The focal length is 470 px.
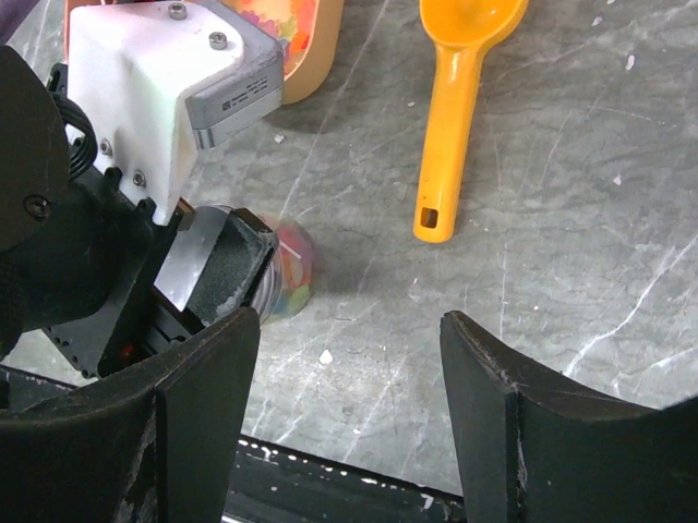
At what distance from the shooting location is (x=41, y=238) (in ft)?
0.517

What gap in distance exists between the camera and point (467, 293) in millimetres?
300

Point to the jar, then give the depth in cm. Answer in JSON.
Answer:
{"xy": [290, 274], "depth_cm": 30.6}

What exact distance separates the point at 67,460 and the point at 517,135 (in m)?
0.286

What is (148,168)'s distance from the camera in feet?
0.533

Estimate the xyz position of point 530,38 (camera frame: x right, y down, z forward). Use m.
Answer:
(0.111, -0.136, 0.282)

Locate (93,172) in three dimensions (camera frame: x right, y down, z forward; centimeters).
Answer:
(-9.4, -3.3, 17.7)

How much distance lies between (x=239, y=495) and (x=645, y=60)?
402 millimetres

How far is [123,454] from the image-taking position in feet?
0.229

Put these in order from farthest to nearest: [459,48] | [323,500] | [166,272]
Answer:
[323,500]
[459,48]
[166,272]

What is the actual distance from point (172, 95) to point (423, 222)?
0.179 meters

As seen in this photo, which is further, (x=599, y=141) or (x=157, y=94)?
(x=599, y=141)

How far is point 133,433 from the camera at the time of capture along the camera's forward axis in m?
0.073

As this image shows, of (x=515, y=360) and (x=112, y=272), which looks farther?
(x=112, y=272)

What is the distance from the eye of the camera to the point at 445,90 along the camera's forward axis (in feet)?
0.866

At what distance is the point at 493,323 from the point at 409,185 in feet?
0.340

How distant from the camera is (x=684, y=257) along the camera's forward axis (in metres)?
0.257

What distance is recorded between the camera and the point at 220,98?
151 mm
